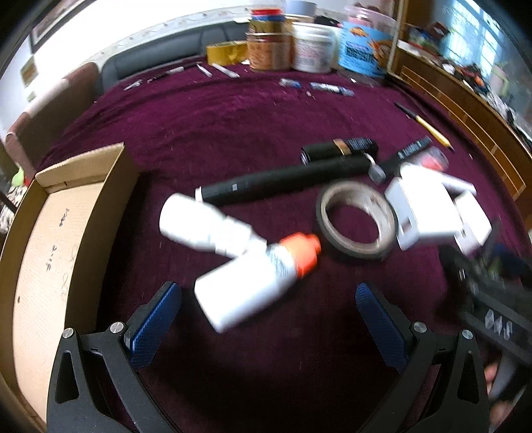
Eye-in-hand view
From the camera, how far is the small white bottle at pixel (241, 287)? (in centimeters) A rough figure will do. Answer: 9 centimeters
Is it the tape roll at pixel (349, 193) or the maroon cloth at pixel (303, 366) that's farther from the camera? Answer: the tape roll
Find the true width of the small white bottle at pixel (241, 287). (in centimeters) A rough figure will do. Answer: 3 centimeters
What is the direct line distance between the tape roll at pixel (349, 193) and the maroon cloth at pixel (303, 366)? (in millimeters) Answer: 113 millimeters
